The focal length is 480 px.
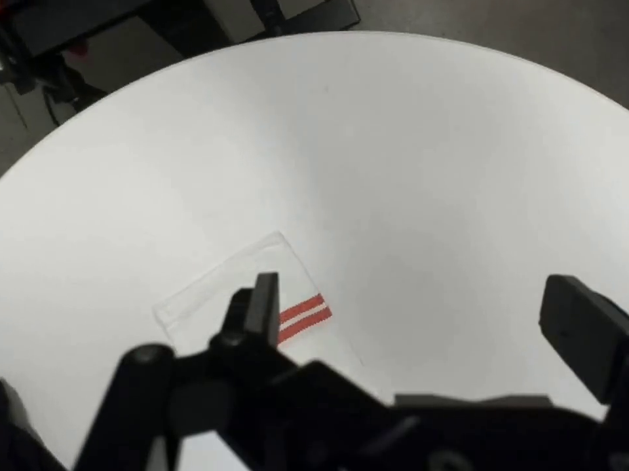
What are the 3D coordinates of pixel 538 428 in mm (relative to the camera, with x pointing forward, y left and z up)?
(85, -40, -34)

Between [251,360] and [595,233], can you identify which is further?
[595,233]

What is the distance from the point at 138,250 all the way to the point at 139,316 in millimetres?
63

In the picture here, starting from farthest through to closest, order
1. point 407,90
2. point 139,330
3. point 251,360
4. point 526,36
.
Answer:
point 526,36
point 139,330
point 407,90
point 251,360

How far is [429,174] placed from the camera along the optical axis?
424 mm

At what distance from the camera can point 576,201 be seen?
1.392 feet

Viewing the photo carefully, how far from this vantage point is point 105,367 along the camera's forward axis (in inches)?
17.88

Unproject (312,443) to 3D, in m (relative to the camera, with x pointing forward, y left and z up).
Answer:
(0.081, 0.000, -0.035)

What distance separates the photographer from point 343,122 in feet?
1.375

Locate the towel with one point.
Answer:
[220, 298]

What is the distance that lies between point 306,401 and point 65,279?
419 millimetres

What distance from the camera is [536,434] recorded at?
0.083 metres

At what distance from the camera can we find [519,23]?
42.49 inches

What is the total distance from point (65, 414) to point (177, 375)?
1.419 ft

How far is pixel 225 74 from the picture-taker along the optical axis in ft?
1.363

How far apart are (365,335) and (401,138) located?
18.2 cm

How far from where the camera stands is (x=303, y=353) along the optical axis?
17.65 inches

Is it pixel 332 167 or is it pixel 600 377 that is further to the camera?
pixel 332 167
